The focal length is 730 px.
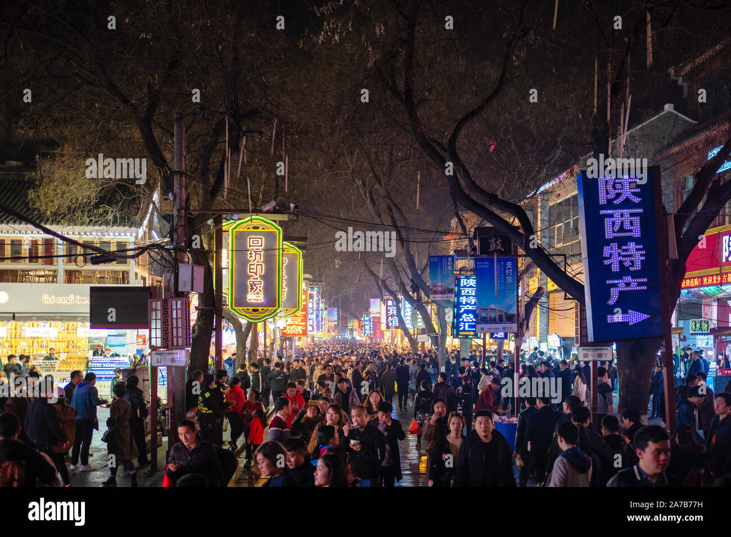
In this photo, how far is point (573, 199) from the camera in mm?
39219

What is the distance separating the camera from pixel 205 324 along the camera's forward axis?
62.0ft

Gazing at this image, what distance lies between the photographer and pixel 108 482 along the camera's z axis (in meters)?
12.7

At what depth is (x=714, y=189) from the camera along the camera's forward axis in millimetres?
14062

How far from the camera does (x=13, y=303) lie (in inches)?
1091

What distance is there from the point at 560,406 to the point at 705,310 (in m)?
14.9

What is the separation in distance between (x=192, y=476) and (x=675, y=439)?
268 inches

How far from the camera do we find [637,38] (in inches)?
568

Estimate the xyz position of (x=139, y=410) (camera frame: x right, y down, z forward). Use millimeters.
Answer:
(-4422, 2785, 14219)

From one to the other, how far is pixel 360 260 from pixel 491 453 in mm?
37225

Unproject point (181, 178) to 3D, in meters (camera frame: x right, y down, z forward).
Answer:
(-4.01, -1.95, 15.85)

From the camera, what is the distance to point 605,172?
13234mm

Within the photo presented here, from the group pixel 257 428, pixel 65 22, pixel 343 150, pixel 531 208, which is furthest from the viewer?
pixel 531 208

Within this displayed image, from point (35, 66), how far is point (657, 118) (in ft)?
76.5

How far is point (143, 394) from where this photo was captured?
1650 centimetres

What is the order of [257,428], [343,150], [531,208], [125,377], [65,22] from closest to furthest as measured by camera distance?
[257,428] → [65,22] → [125,377] → [343,150] → [531,208]

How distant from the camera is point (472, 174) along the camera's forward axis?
2875cm

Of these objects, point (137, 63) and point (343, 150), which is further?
point (343, 150)

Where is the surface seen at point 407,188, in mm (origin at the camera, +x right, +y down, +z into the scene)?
(1983, -3744, 34000)

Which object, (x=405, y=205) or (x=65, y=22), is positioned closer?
(x=65, y=22)

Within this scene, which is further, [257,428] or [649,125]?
[649,125]

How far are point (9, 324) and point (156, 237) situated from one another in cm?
1161

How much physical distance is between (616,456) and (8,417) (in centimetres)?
684
